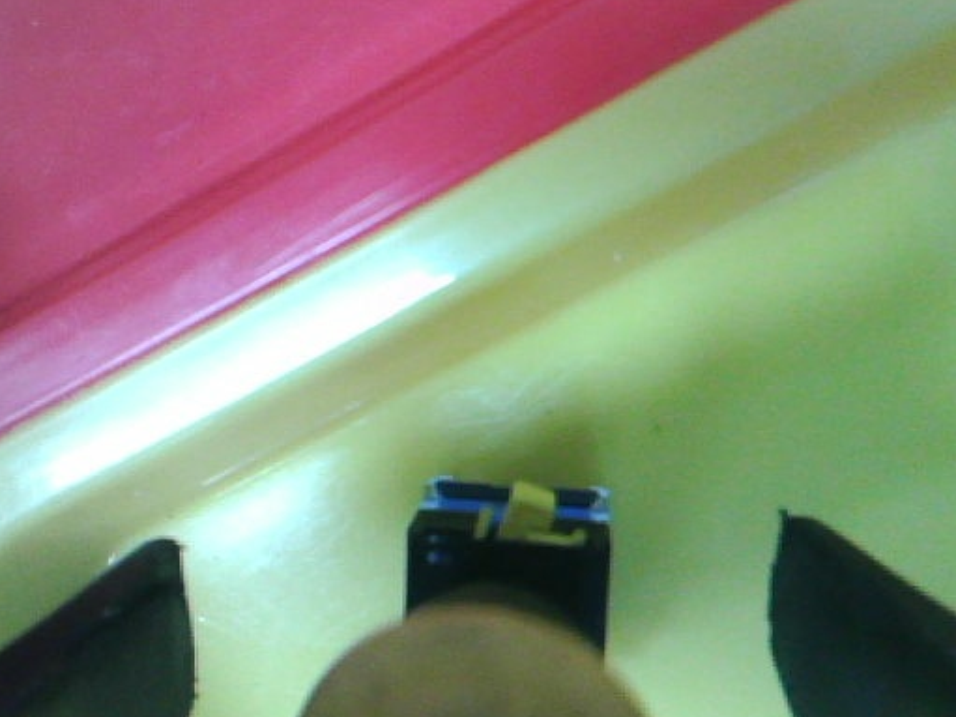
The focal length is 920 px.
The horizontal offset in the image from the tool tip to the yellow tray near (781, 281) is 49 millimetres right.
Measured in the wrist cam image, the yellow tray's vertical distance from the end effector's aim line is 26 millimetres up.
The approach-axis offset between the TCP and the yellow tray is 53 millimetres.
